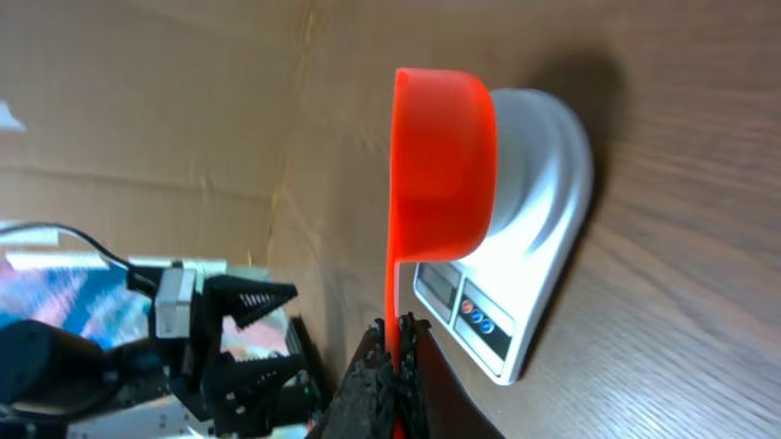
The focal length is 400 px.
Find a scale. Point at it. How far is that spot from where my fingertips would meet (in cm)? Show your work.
Where the fingertips would meet: pixel (386, 362), depth ~ 9.5 cm
Scale: pixel (483, 292), depth ~ 32.7 cm
Forward = object depth - fingertip depth = 32.7 - 9.5 = 23.2 cm
Right of the fingertips ~ 8.0 cm
Down from the fingertips ~ 2.7 cm
Straight-line distance = sqrt(forward**2 + right**2 + down**2) = sqrt(23.2**2 + 8.0**2 + 2.7**2) = 24.7 cm
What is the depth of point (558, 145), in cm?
26.0
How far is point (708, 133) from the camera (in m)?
0.217
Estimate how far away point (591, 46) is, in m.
0.285
